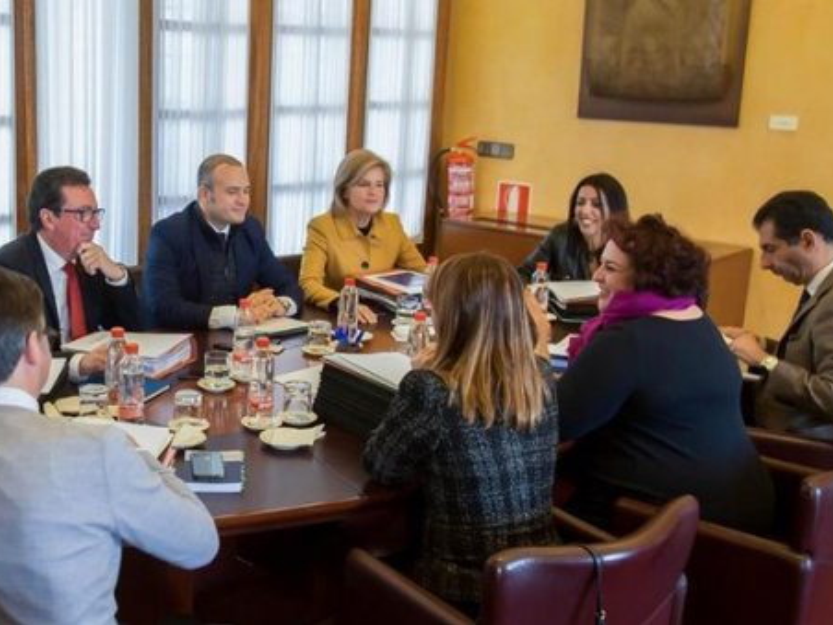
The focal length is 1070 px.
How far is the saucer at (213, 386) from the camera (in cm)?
259.4
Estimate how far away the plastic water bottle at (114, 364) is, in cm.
247.5
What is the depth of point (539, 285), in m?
3.586
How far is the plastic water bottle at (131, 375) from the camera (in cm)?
239.6
